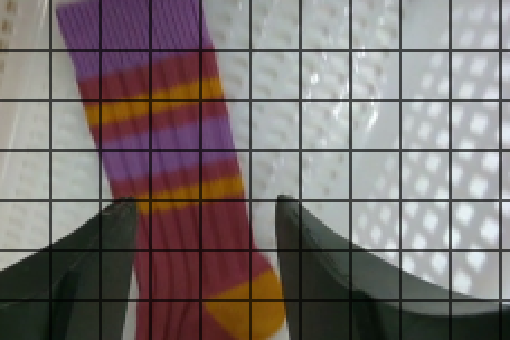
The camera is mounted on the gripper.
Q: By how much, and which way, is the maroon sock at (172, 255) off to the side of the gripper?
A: 1.7 centimetres left
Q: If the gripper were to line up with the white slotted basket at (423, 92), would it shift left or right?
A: right
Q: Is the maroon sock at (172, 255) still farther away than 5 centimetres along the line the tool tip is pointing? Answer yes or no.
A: no
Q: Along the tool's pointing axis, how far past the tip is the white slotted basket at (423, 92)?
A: 6.9 centimetres
